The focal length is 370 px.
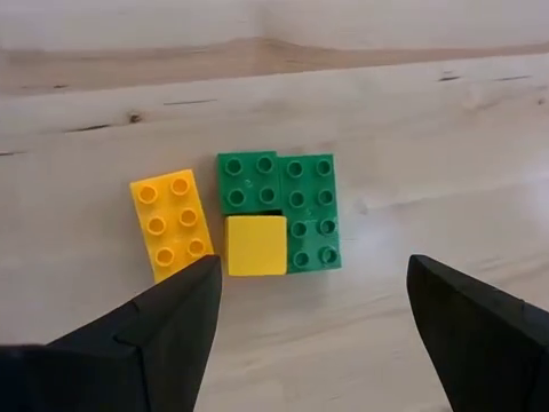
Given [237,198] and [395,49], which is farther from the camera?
[395,49]

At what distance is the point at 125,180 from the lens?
207 mm

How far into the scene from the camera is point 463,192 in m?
0.24

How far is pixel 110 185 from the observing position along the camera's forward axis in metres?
0.20

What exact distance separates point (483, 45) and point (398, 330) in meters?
0.20

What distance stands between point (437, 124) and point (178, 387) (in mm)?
228

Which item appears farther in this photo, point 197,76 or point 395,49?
point 395,49

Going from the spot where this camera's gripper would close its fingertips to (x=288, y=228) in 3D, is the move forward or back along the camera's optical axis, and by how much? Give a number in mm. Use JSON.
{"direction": "forward", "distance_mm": 94}

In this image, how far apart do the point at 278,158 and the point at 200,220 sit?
5.3 centimetres

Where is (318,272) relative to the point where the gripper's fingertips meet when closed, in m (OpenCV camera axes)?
(0.014, 0.021, 0.117)

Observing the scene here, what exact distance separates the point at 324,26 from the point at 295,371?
211 mm

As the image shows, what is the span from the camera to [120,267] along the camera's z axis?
206 millimetres

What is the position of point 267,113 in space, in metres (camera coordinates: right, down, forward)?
(-0.004, -0.055, 0.221)

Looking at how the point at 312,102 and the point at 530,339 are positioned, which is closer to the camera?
the point at 530,339

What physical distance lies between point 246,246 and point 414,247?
0.12m

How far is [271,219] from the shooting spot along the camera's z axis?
7.58 inches

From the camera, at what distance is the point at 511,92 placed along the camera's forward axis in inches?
9.89

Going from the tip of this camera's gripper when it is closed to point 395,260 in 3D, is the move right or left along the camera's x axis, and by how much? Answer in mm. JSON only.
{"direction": "right", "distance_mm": 64}

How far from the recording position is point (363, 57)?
232mm

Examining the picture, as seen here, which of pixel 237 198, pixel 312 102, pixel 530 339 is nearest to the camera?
pixel 530 339

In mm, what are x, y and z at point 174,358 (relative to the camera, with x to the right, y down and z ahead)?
(-19, 29, 70)

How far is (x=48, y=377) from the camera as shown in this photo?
38 millimetres

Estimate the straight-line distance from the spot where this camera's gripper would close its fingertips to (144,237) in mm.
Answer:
112

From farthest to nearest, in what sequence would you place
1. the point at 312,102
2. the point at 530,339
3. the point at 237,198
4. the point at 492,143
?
the point at 492,143
the point at 312,102
the point at 237,198
the point at 530,339

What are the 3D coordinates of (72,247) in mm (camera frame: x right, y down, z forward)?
(-109, 23, 202)

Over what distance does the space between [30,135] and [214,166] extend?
0.10m

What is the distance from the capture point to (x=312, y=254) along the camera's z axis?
206 mm
